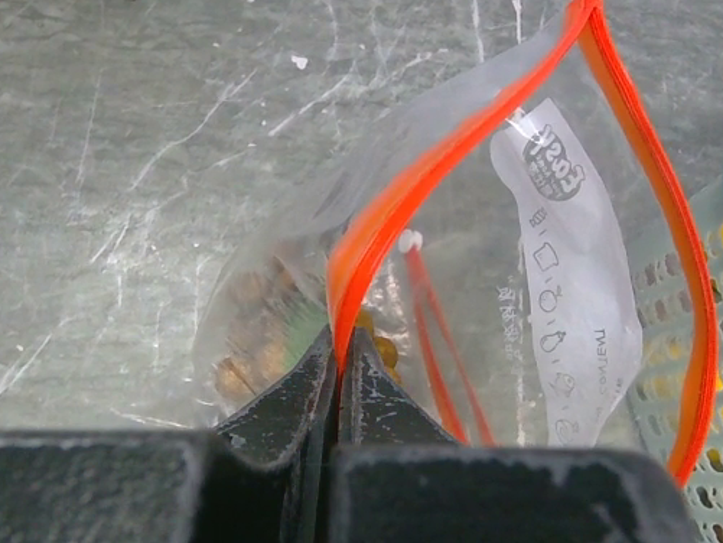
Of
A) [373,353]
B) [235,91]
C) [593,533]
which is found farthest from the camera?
[235,91]

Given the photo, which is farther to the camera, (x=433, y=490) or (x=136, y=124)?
(x=136, y=124)

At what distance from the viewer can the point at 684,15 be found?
527 mm

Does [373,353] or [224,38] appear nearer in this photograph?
[373,353]

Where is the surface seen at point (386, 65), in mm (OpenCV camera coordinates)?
(20, -163, 446)

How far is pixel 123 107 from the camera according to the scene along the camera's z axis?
0.395 metres

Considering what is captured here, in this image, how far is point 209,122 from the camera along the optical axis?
1.324 ft

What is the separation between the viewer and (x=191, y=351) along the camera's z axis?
1.155 ft

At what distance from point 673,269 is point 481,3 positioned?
28.9cm

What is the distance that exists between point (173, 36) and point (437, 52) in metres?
0.206

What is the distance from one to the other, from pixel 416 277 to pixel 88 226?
0.713ft

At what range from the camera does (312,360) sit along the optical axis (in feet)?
0.380

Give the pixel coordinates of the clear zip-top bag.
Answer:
(546, 233)

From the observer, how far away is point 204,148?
15.60 inches

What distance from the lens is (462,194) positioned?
16.56 inches

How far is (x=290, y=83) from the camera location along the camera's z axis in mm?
426

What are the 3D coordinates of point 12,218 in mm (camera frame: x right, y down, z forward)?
(-221, -33, 358)

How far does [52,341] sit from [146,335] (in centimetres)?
5.4
